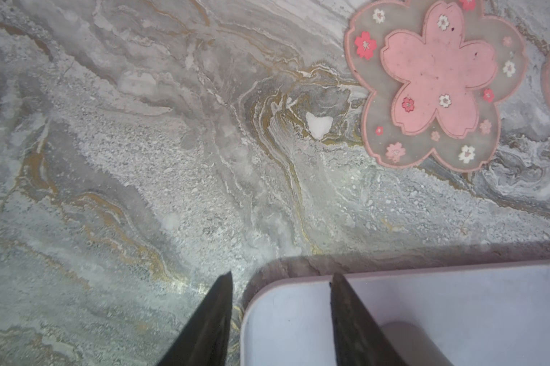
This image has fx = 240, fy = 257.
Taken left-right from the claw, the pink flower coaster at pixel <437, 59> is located five inches to the right.
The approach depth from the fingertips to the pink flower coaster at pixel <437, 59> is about five inches.
